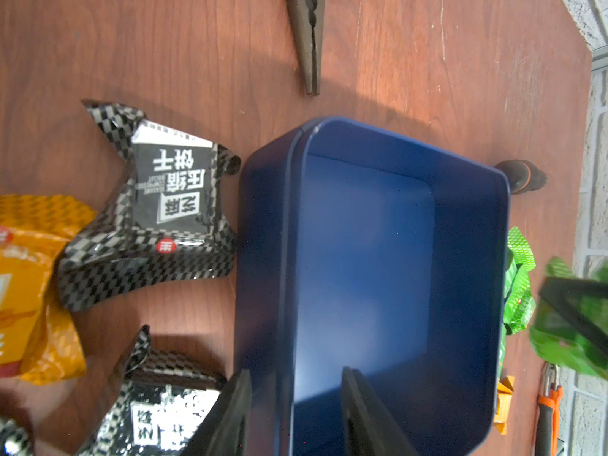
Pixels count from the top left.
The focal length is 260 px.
Operator: Which side of the black cookie packet at (160, 235), right or left in the camera view, faces away from the green packet at (560, 345)?
Robot: left
Operator: If you kept only the pixel columns with index below width / 2, would the black cookie packet at (160, 235) still be visible?
Robot: yes
Operator: If depth keying removed only the more distant of the green packet at (560, 345) and the black cookie packet at (160, 235), would the black cookie packet at (160, 235) stay in the picture?
Robot: yes
